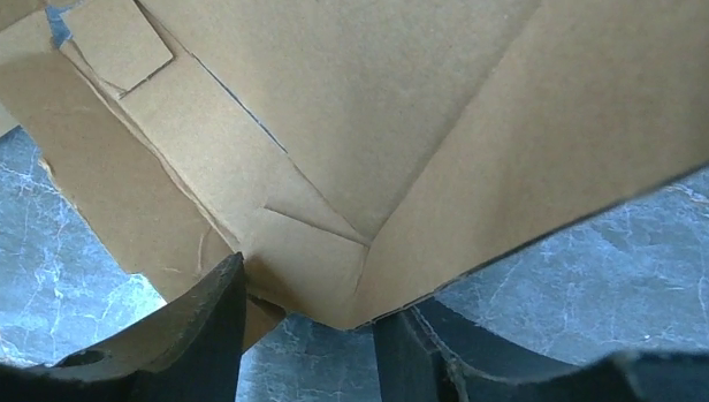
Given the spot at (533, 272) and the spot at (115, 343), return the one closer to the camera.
The spot at (115, 343).
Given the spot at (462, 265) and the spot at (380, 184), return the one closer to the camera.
The spot at (462, 265).
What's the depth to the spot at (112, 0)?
16 cm.
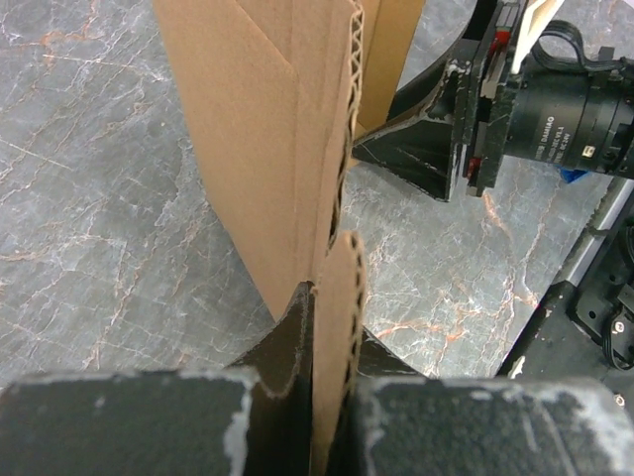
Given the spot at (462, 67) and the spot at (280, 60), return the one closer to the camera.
The spot at (280, 60).
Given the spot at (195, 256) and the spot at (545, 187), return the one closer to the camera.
The spot at (195, 256).
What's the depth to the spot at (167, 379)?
3 cm.
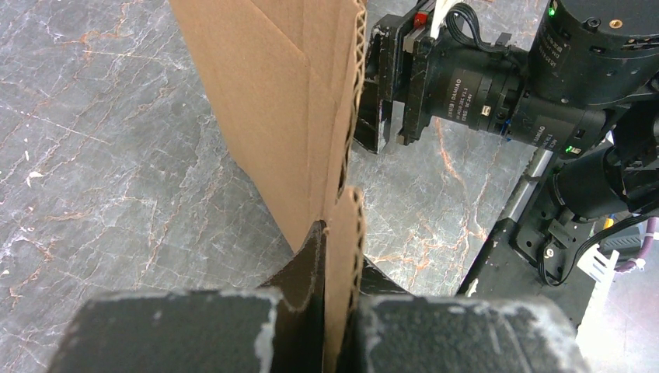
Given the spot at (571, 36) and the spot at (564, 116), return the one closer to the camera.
The spot at (571, 36).
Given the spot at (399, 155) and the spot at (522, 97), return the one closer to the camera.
The spot at (522, 97).
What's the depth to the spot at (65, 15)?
30 cm.
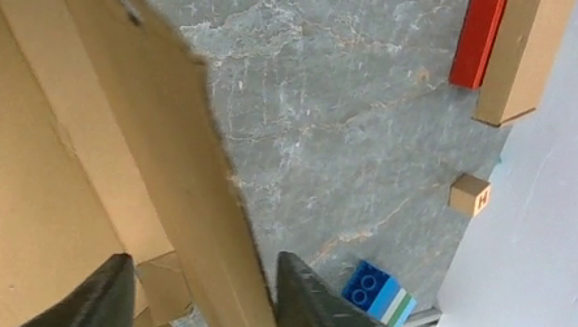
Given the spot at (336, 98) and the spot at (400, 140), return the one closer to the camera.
The spot at (336, 98).
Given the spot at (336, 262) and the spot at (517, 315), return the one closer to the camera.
The spot at (336, 262).
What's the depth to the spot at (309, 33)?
37 cm.
